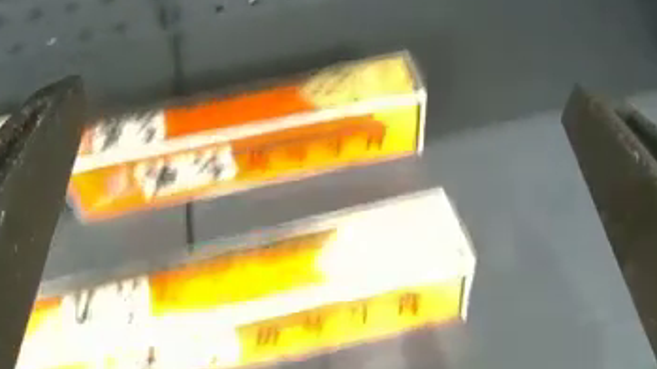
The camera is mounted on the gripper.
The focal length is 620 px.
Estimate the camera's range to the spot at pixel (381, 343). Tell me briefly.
The camera sees the spot at pixel (381, 343) at a depth of 11in.
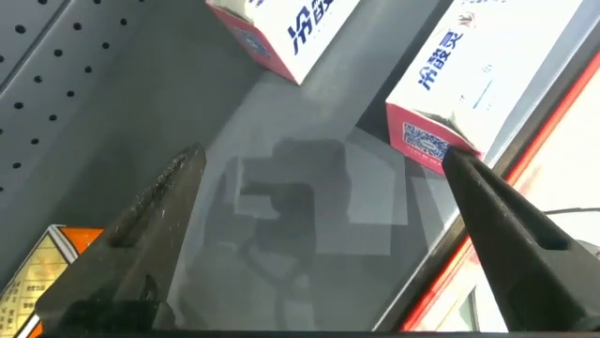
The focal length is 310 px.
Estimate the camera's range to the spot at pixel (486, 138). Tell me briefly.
The camera sees the spot at pixel (486, 138) at a depth of 4in.
